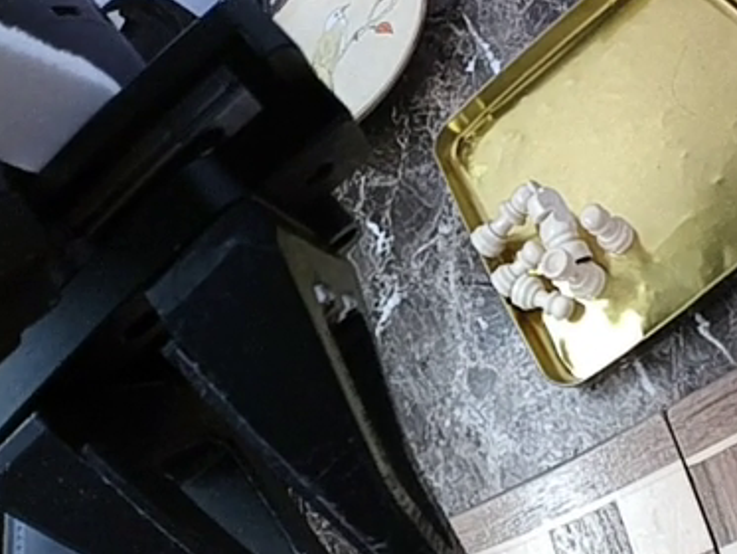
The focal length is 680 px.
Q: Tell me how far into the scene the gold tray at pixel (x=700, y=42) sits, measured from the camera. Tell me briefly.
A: 28.4 cm or so.
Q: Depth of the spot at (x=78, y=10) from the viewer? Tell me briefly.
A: Estimated at 12.3 cm.
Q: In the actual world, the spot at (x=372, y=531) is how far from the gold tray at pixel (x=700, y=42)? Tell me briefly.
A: Roughly 28.6 cm.
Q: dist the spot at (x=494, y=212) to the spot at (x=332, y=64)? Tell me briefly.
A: Estimated: 20.5 cm.
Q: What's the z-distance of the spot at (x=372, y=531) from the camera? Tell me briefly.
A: Roughly 9.8 cm.
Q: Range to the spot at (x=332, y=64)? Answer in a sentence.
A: The depth is 48.0 cm.
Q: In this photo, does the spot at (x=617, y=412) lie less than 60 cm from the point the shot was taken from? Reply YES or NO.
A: YES.
